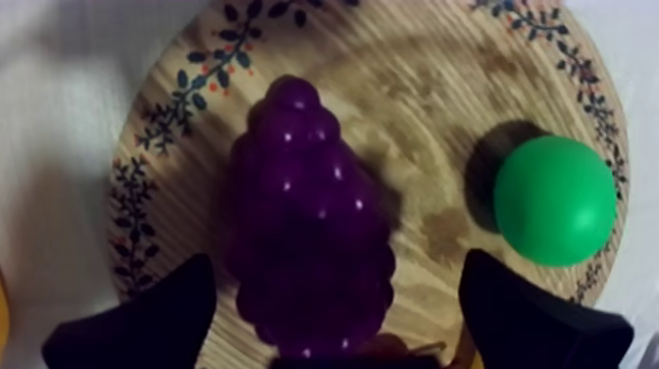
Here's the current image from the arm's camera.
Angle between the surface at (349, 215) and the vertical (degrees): 75
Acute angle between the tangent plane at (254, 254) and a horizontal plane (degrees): 26
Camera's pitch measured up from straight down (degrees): 17
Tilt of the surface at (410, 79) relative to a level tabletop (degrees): 6
